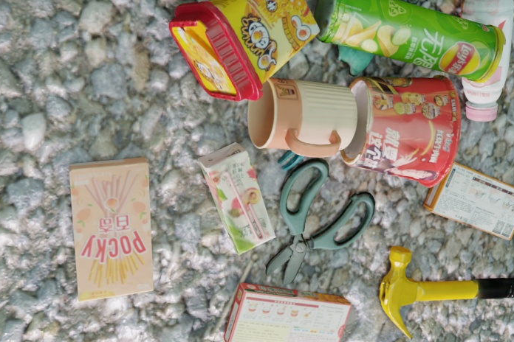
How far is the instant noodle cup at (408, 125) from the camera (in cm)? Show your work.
Edges: (340, 151), (456, 150)
True size ≈ 14.0 cm
Apparent size = √((456 - 340)² + (151 - 150)²) = 116 px
Focal length ≈ 680 px
Depth = focal length × true size / apparent size = 680 × 14.0 / 116 = 82.1 cm
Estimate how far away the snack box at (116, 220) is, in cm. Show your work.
Edges: (107, 161), (116, 296)
True size ≈ 15.2 cm
Apparent size = √((116 - 107)² + (296 - 161)²) = 135 px
Depth = focal length × true size / apparent size = 680 × 15.2 / 135 = 76.6 cm
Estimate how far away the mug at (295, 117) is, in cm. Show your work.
Edges: (247, 117), (358, 117)
True size ≈ 12.7 cm
Apparent size = 358 - 247 = 111 px
Depth = focal length × true size / apparent size = 680 × 12.7 / 111 = 77.8 cm
